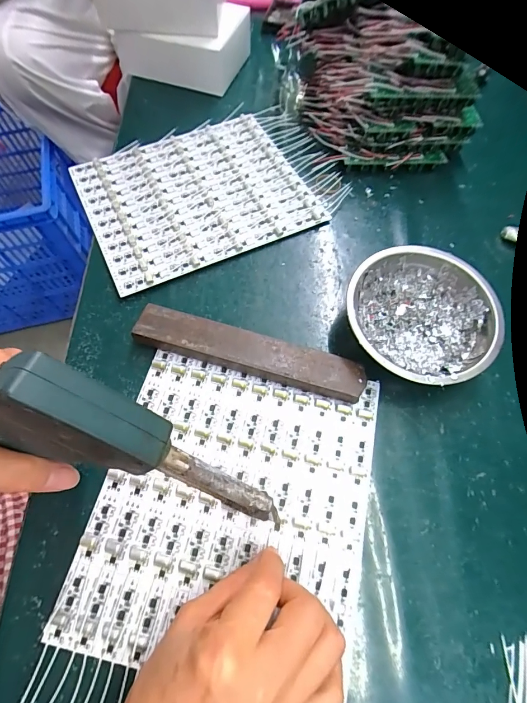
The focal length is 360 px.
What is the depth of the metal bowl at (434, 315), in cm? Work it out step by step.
Endpoints: (346, 315), (503, 315)
Real span ≈ 13.4 cm
Span in the image = 503 - 346 = 157 px
Distance from the camera = focal length · real span / span in the image = 360 · 13.4 / 157 = 30.7 cm
